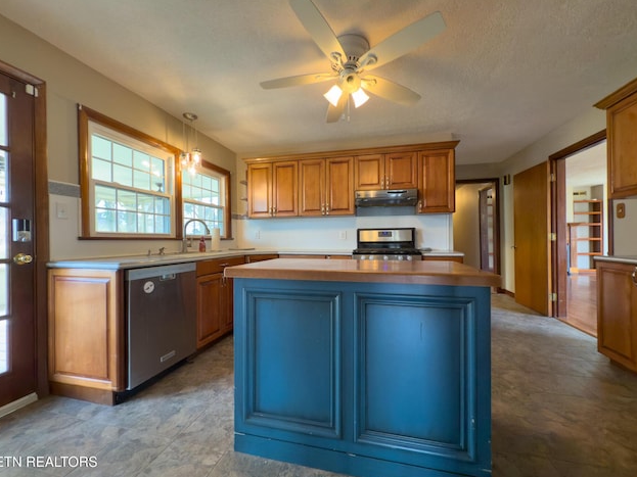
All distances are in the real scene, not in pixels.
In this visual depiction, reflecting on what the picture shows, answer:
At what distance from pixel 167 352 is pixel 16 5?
234cm

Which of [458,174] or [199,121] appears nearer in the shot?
[199,121]

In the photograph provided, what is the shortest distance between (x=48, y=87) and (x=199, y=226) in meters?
1.85

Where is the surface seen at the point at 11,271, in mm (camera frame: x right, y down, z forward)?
(-1892, 201, 1705)

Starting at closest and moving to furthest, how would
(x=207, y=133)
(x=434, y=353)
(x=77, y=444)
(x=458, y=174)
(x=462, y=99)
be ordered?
(x=434, y=353) → (x=77, y=444) → (x=462, y=99) → (x=207, y=133) → (x=458, y=174)

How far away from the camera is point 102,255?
2.23m

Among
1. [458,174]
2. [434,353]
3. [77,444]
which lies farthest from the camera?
[458,174]

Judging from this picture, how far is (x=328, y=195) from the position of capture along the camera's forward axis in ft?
11.9

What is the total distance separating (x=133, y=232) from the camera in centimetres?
255

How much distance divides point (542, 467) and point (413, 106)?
2893 mm

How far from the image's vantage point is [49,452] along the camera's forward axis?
1367 mm

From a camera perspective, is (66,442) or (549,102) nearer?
(66,442)

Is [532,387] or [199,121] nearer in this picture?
[532,387]

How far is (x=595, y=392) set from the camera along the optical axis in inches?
73.5

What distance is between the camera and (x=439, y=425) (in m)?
1.13

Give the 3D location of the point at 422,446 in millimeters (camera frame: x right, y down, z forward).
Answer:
(430, 861, 1131)

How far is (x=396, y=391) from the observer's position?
1170 mm

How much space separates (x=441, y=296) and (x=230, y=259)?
236 centimetres

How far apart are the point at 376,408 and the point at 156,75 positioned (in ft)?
9.20

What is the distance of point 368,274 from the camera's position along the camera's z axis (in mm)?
1131

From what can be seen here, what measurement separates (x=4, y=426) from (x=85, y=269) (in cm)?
93

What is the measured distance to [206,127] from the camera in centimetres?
330

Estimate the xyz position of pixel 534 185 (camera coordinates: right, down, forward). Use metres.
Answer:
(3.00, -0.74, 3.81)
